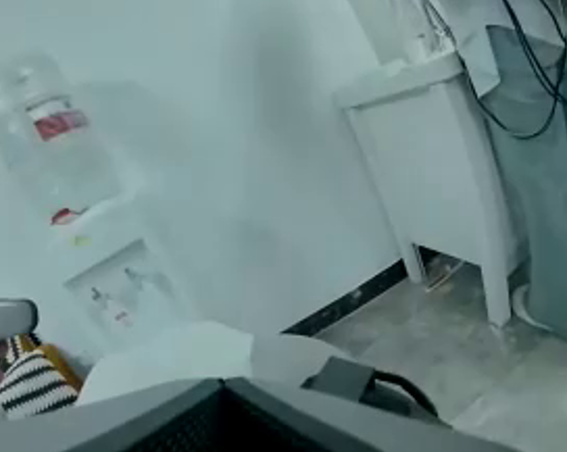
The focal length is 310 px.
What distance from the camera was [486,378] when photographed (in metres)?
0.786

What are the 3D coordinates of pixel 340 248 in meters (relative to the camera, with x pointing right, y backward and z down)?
(0.226, -1.241, 0.089)

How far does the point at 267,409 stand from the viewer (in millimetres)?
82

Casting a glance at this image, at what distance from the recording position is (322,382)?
1.453ft

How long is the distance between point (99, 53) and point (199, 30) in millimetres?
346

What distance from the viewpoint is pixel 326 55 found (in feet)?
3.498

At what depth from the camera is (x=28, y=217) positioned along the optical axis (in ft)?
2.862

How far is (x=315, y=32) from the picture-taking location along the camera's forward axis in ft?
3.407

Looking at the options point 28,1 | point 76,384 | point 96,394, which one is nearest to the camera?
point 96,394

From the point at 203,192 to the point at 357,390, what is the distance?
0.803m

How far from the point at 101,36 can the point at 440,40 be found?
1.254m

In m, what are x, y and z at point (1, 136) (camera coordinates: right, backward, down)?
(-0.723, -0.595, -0.240)

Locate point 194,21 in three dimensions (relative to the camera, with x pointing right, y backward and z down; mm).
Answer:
(-276, -912, -692)

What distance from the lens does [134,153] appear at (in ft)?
3.096

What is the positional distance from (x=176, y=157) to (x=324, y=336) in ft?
3.001

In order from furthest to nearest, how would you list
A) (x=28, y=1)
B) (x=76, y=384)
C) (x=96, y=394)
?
(x=76, y=384) > (x=28, y=1) > (x=96, y=394)

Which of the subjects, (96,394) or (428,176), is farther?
(428,176)

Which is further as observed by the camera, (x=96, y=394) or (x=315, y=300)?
(x=315, y=300)

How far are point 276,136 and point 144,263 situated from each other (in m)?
0.627

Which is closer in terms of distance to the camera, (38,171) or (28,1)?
(38,171)

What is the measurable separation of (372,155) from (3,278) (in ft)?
4.791

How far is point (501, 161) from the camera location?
739 millimetres

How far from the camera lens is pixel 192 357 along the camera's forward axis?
2.172ft
